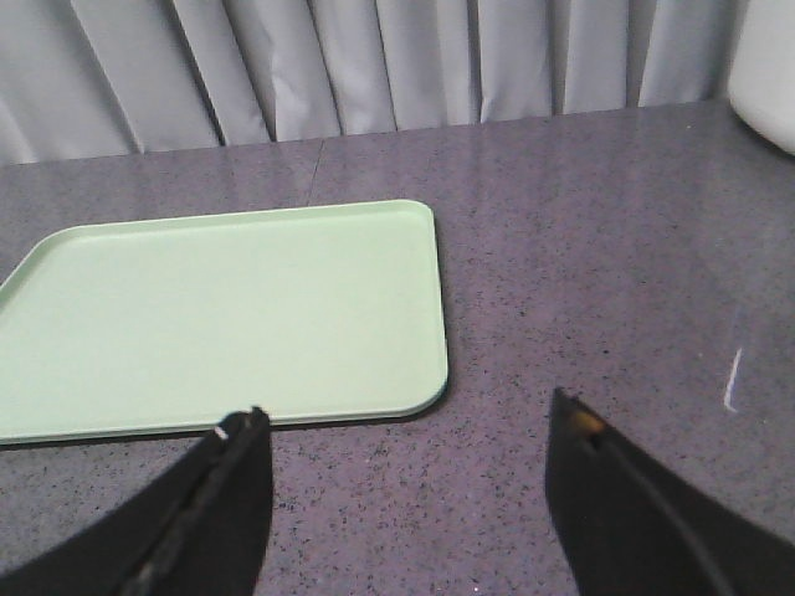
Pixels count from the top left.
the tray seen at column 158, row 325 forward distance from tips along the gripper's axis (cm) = 34
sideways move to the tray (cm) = left 19
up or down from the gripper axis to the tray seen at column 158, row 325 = down
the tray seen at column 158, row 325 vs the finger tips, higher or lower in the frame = higher
